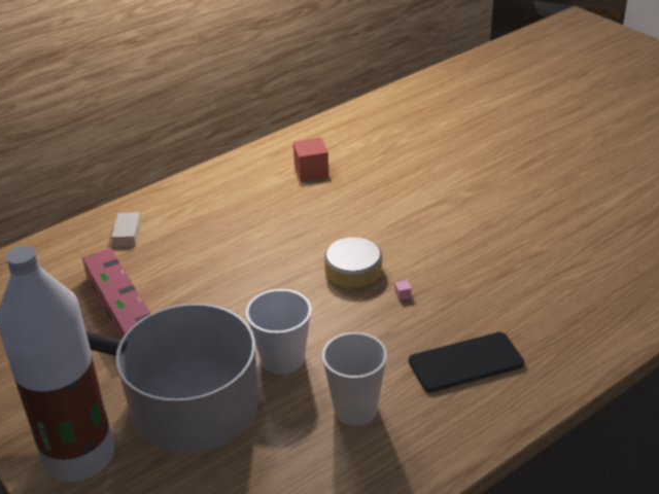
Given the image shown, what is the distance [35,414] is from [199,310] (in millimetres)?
258

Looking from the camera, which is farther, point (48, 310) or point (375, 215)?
point (375, 215)

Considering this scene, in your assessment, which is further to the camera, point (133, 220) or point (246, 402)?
point (133, 220)

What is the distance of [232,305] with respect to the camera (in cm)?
138.3

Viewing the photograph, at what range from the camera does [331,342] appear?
1178 mm

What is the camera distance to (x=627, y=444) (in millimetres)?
2104

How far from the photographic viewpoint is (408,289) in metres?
1.37

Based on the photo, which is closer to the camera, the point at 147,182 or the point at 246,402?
the point at 246,402

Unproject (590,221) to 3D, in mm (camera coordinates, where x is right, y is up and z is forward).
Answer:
(407, 39, 1513)

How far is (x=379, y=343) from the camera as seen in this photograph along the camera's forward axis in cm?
117.4

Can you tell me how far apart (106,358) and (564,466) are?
1147mm

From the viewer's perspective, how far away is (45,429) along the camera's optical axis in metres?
1.09

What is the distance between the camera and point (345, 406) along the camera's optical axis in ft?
3.85

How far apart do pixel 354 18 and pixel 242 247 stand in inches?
31.62

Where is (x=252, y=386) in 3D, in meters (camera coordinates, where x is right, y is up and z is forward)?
(-0.094, -0.172, 1.184)

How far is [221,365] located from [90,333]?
0.18 metres

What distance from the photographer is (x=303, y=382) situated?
1.26 m
